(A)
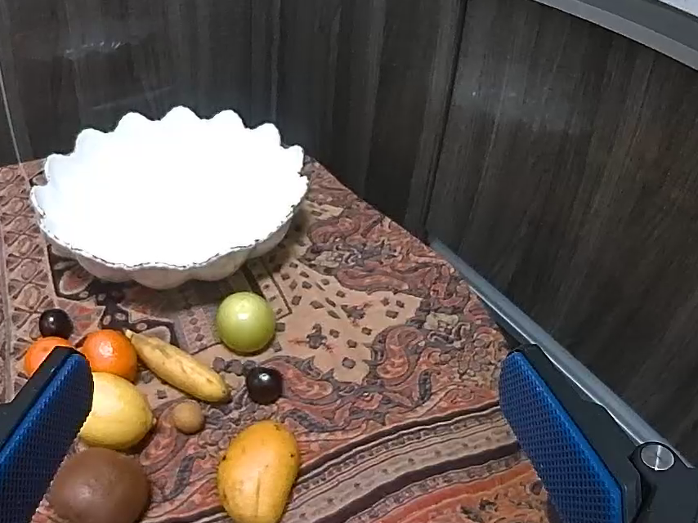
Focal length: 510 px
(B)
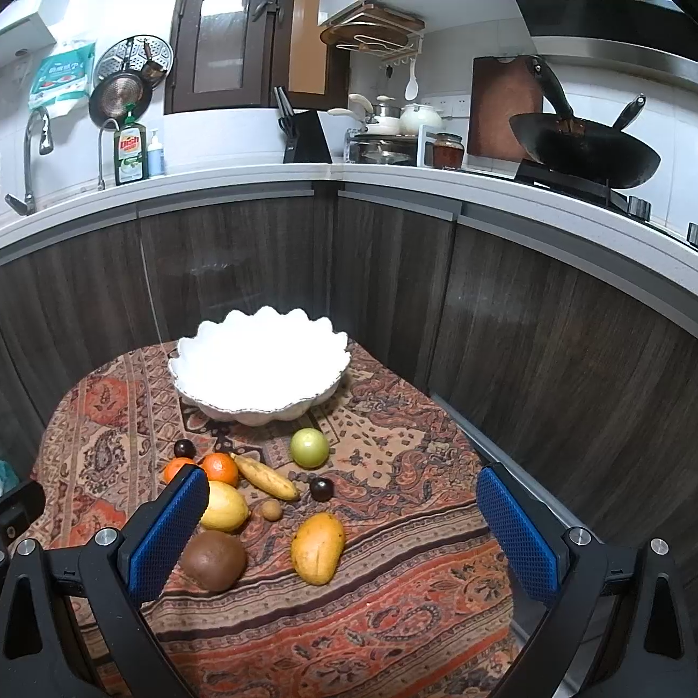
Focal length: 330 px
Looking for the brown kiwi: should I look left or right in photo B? left
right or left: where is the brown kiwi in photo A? left
